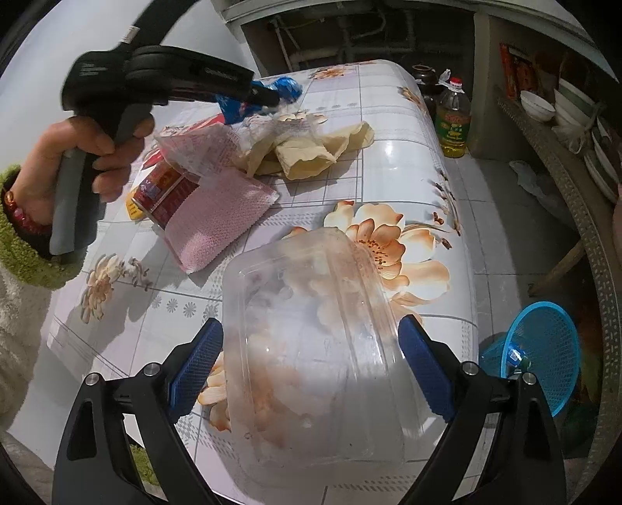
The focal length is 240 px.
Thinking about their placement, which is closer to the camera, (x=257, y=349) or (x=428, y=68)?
(x=257, y=349)

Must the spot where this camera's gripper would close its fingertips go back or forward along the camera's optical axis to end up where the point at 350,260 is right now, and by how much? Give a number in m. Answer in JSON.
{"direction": "forward", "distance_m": 0.042}

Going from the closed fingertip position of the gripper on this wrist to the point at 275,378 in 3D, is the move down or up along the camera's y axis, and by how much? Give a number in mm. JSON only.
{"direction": "down", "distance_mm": 44}

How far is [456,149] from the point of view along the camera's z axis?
2.562ft

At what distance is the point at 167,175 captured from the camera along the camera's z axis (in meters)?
0.208

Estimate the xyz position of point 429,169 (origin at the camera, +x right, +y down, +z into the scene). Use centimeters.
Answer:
(12.1, -8.6, 20.4)

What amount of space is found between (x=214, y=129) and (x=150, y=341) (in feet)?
0.700

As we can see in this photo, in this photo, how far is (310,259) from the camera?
182 mm

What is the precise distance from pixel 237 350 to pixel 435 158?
268 millimetres

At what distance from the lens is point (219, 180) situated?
0.714 ft

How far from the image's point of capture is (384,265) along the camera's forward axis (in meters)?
0.162

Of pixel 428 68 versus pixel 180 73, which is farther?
pixel 428 68

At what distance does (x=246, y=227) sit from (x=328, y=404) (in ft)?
0.513

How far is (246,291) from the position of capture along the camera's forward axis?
182mm

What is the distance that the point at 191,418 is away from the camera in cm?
13.6

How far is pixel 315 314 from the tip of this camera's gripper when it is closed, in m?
0.029

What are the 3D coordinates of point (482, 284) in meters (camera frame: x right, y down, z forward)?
(0.508, 0.079, 0.558)

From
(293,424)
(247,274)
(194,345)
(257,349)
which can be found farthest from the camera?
(247,274)

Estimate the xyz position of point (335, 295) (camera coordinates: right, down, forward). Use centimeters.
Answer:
(1.9, 2.7, 16.1)

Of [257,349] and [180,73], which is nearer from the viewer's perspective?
[180,73]

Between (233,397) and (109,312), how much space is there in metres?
0.206

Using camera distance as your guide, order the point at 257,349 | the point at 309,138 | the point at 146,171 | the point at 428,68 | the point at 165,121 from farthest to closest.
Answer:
the point at 428,68, the point at 165,121, the point at 146,171, the point at 309,138, the point at 257,349

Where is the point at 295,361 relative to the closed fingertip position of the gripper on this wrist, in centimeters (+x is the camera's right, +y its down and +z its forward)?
(-0.9, 3.2, 1.6)

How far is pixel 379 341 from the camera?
0.450 ft

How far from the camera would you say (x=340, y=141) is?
20.2 cm

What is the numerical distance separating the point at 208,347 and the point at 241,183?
0.537ft

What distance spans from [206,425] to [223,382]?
3.9 cm
